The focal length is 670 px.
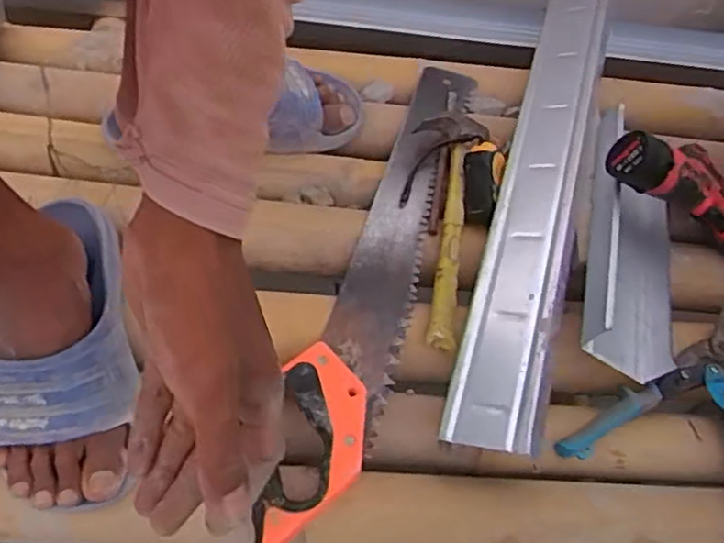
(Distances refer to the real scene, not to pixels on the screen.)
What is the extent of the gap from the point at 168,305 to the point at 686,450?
501 mm

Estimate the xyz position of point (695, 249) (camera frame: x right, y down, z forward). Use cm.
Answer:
(35.8, -2.3, 69.9)

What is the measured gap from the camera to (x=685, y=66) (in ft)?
3.111

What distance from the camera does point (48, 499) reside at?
1.673ft

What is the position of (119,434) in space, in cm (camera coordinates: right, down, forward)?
(-18.9, 12.8, 53.9)

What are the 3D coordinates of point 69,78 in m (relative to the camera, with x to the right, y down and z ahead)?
(-0.318, -0.211, 0.750)

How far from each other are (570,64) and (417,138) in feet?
0.647

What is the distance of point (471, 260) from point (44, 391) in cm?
37.6

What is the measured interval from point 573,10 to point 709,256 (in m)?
0.335

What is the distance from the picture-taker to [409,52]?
0.829 m

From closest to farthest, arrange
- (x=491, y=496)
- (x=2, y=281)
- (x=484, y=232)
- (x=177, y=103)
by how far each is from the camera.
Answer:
1. (x=177, y=103)
2. (x=2, y=281)
3. (x=491, y=496)
4. (x=484, y=232)

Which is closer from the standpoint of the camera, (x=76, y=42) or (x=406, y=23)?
(x=76, y=42)

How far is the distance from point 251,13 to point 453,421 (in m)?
0.366

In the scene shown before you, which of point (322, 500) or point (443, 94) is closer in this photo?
point (322, 500)

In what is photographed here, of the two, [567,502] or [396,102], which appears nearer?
[567,502]

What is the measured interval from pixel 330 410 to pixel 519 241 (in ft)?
0.785

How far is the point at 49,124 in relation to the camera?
2.353 feet

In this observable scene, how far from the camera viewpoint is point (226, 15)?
0.279m

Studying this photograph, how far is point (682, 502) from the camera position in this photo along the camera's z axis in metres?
0.564

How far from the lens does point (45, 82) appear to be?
75.0cm

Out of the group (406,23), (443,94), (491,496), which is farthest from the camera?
(406,23)

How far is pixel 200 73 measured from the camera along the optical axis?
0.939 ft

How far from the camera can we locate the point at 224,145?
0.957ft
